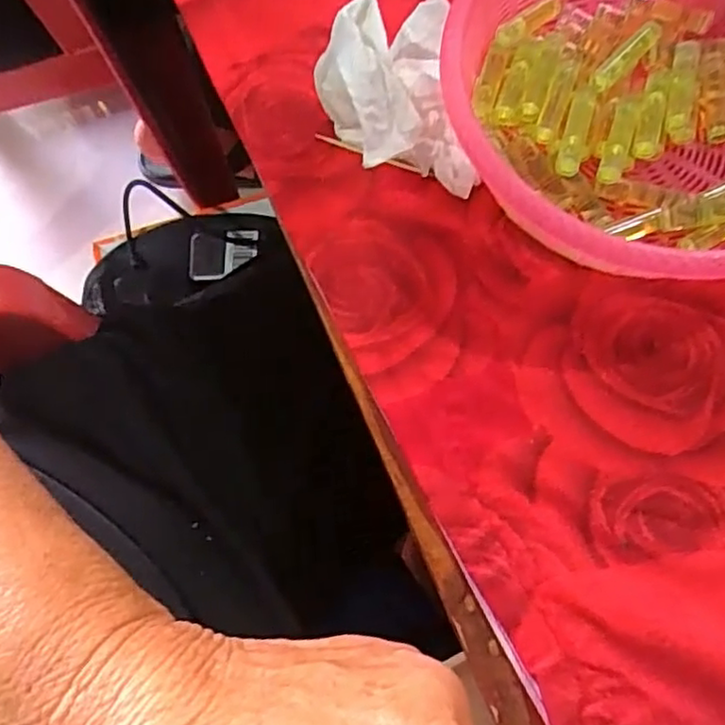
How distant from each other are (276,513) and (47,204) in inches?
29.50

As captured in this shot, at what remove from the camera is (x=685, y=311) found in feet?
0.885

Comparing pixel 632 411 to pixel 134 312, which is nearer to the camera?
pixel 632 411

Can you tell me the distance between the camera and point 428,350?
27.0 cm

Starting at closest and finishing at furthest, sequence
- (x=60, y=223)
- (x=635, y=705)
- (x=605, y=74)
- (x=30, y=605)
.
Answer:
1. (x=30, y=605)
2. (x=635, y=705)
3. (x=605, y=74)
4. (x=60, y=223)

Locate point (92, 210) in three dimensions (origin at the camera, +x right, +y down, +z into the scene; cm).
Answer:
(-36.1, -20.3, 88.0)

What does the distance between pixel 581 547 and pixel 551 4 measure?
9.31 inches

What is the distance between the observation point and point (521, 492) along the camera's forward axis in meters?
0.252

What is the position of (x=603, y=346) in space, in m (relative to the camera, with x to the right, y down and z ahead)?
(0.097, -0.006, 0.266)

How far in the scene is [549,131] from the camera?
0.281 meters

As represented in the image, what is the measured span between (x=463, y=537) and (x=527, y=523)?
2.5cm

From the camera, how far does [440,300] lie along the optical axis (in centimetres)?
27.5

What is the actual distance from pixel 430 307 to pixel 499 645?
13.2cm

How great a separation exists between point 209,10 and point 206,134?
1.430ft

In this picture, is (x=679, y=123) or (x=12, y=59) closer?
(x=679, y=123)

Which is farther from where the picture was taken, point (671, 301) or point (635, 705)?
point (671, 301)

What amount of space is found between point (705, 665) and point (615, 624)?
0.106 ft

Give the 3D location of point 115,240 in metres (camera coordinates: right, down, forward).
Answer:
(-0.257, -0.127, 0.688)

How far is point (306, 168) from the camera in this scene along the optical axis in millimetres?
290

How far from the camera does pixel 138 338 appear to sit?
0.350m

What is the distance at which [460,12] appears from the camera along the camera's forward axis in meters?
0.260

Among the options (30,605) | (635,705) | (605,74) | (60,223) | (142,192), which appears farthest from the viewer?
(60,223)

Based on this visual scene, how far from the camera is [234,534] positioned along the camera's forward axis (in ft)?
1.008
